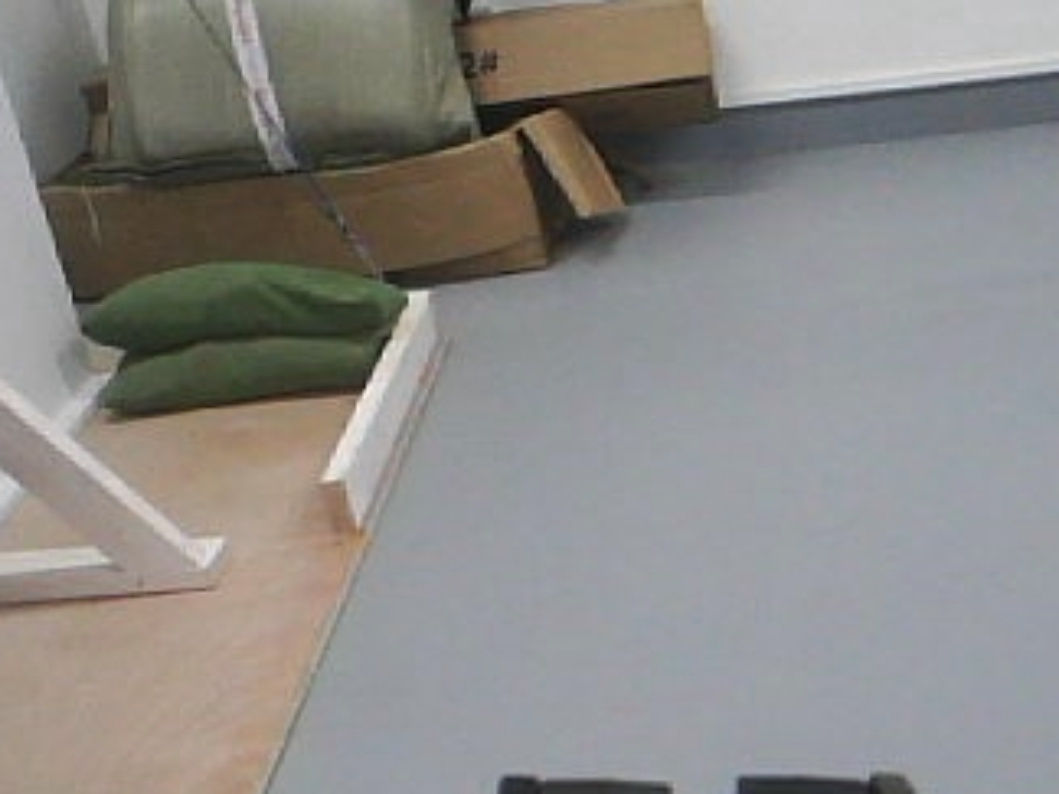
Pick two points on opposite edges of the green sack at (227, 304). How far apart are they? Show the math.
Real span ≈ 47.5 cm
Edges: (85, 313), (402, 293)
Span in pixels = √((402 − 85)² + (313 − 293)²) = 318 px
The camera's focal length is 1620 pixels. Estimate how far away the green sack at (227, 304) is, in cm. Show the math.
Distance = focal length × real span ÷ span in pixels = 1620 × 47.5 ÷ 318 = 242.0 cm
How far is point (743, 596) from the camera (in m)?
1.872
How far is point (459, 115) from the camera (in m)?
2.818
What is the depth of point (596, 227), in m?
3.103
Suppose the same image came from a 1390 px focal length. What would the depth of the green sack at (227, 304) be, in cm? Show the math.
Distance = focal length × real span ÷ span in pixels = 1390 × 47.5 ÷ 318 = 207.6 cm
